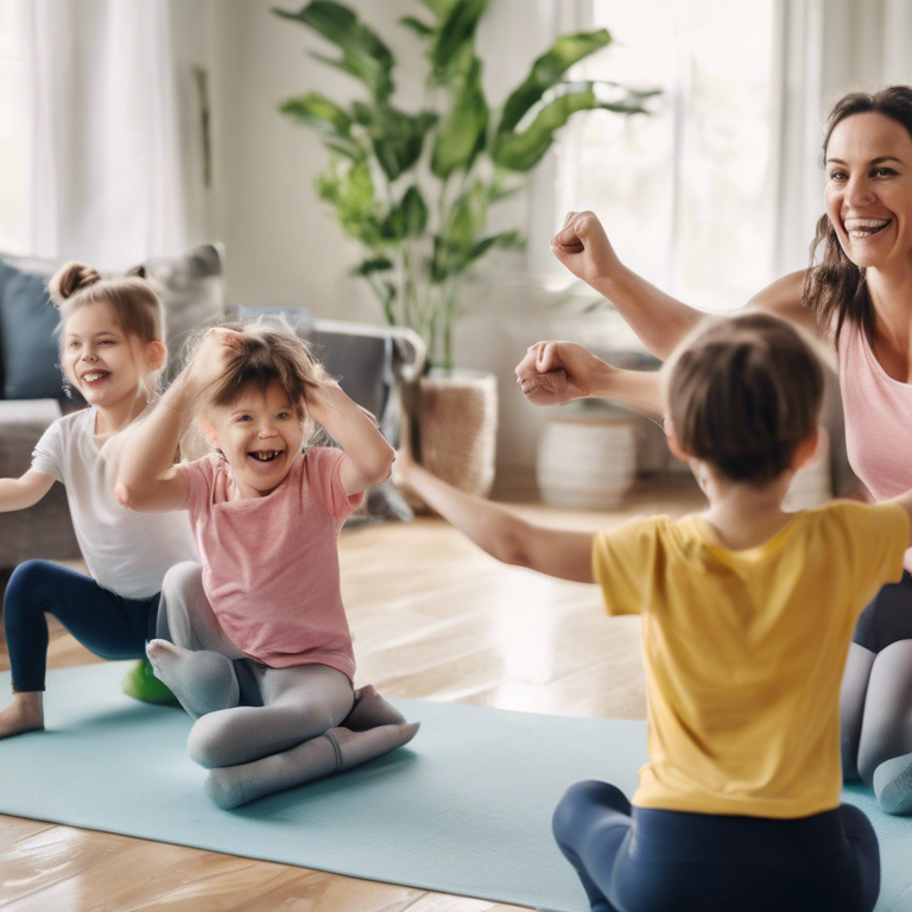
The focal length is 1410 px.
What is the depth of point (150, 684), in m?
2.219
